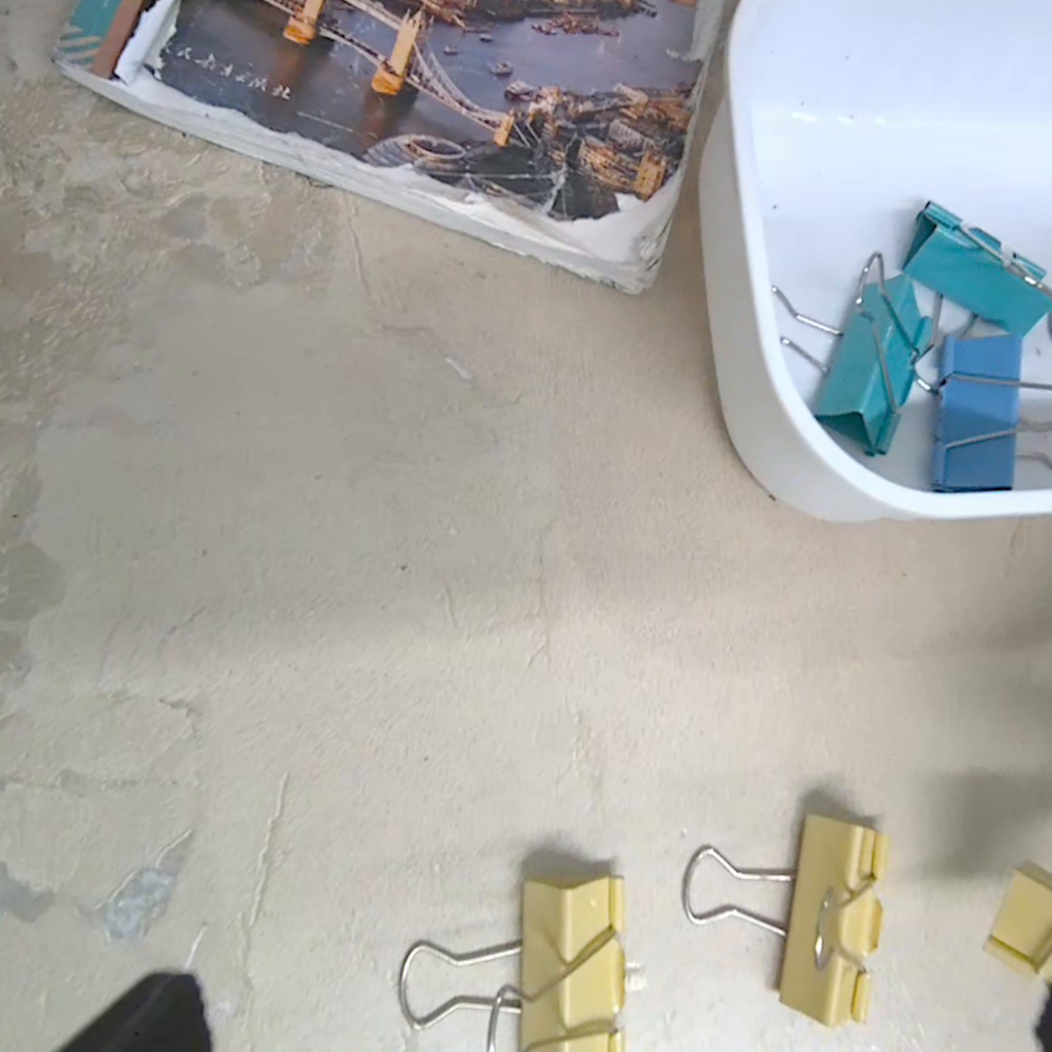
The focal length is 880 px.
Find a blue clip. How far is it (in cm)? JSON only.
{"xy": [962, 261], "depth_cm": 29.8}
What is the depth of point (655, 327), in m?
0.285
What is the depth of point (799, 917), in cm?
25.4
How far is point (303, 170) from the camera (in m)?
0.259
